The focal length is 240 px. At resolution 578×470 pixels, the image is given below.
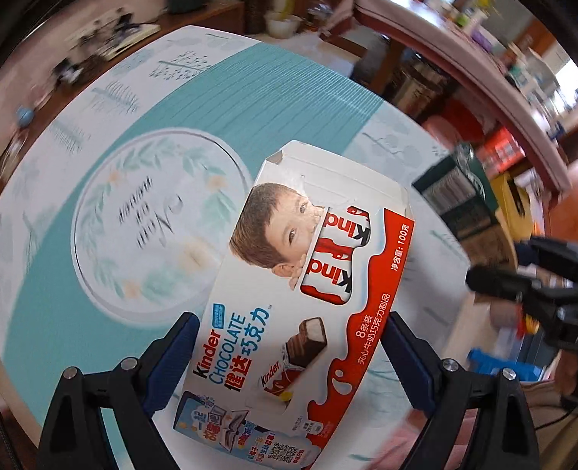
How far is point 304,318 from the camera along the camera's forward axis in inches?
3.52

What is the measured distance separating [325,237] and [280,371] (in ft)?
0.191

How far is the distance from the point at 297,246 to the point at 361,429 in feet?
0.522

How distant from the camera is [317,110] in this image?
7.73 inches

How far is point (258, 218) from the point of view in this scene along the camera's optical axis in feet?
0.311

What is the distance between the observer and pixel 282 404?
84 mm

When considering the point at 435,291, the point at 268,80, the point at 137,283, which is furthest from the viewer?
the point at 268,80

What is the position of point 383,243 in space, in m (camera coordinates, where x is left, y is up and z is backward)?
(-0.040, -0.003, -0.095)

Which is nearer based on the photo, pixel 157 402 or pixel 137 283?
pixel 157 402

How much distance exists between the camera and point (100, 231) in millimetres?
137

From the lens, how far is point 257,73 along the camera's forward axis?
20.0 cm

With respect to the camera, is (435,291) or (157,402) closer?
(157,402)

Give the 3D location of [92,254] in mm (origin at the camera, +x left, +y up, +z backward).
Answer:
(147, -12, -131)

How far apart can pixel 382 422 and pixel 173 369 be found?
16.8 centimetres

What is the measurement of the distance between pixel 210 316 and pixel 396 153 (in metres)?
0.206

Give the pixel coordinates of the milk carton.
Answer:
(461, 194)

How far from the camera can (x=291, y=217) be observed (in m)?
0.095

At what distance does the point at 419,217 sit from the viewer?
0.608 ft
